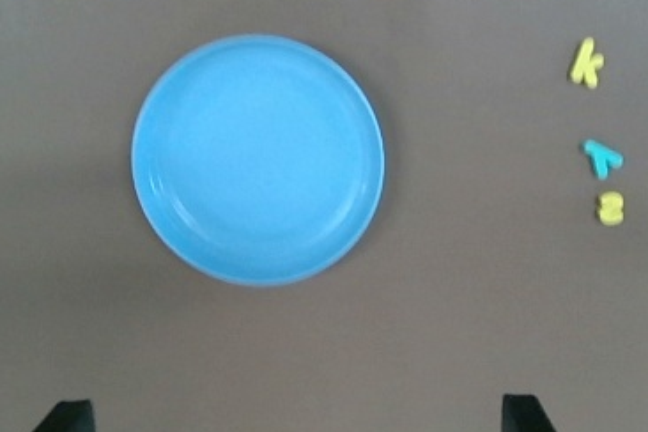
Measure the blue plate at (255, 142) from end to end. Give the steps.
Actual size ≈ 19.6 cm
Edges: (133, 160), (383, 160)
Apparent size = 383 - 133 = 250 px
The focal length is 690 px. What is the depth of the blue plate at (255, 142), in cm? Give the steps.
Depth = focal length · actual size / apparent size = 690 · 19.6 / 250 = 54.1 cm
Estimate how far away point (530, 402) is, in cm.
14.7
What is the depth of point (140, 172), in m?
0.540
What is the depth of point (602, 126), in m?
0.562
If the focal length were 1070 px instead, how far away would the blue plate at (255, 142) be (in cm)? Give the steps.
Depth = focal length · actual size / apparent size = 1070 · 19.6 / 250 = 83.9 cm
